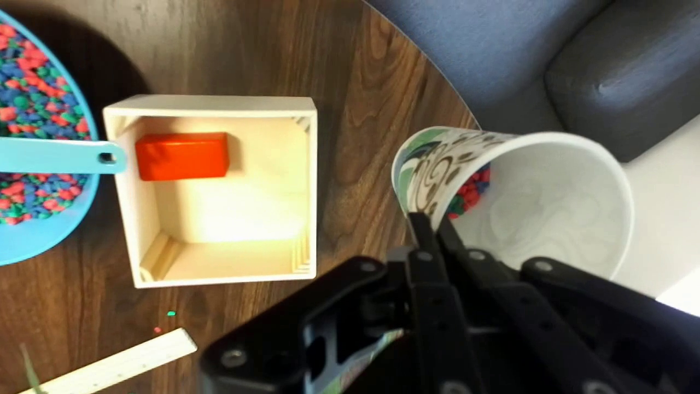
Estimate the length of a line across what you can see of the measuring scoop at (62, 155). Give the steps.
Physical size ≈ 2.1 cm
Endpoints: (62, 173), (63, 140)
Size in the image = √((63 - 62)² + (173 - 140)²) = 33 px
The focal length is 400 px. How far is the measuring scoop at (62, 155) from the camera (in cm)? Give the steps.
Depth = focal length · physical size / size in the image = 400 · 2.1 / 33 = 25.5 cm
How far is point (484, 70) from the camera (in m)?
1.034
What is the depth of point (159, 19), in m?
0.290
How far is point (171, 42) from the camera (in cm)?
29.7
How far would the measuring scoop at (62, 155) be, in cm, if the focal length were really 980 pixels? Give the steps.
Depth = focal length · physical size / size in the image = 980 · 2.1 / 33 = 62.4 cm
